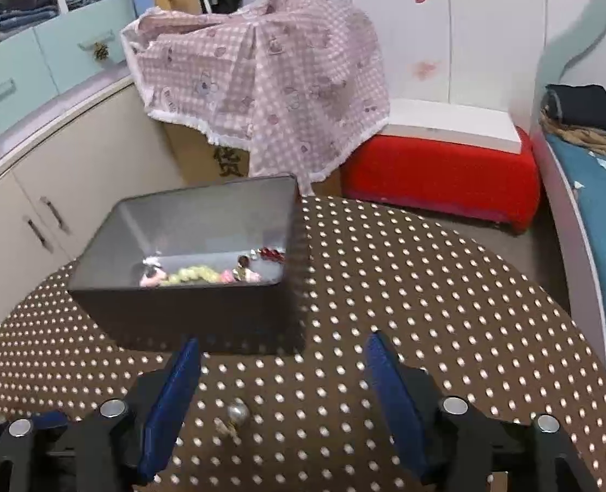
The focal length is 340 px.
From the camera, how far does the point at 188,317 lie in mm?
174

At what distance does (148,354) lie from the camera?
0.208m

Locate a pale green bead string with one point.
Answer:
(190, 274)

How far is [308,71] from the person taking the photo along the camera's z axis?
816 millimetres

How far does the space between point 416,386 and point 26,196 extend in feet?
2.912

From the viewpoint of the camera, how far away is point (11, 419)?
0.167 meters

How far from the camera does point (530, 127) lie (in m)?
1.156

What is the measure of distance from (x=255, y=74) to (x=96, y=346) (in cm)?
67.3

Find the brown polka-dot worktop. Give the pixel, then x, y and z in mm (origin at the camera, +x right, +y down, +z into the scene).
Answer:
(422, 333), at (74, 53, 194)

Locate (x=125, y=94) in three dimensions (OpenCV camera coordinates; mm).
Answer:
(-511, -453, 820)

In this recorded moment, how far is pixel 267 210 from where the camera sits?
23.5 cm

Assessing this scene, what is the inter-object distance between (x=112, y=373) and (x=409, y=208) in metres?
1.318

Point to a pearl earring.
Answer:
(238, 412)

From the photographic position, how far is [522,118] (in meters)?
1.150

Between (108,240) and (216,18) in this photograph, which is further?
(216,18)

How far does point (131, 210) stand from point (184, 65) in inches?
28.05

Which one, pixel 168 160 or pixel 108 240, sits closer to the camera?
pixel 108 240

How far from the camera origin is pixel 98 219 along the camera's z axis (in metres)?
0.830

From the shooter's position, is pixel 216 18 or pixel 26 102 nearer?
pixel 26 102

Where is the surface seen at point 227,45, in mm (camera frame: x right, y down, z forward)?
(-168, -473, 675)
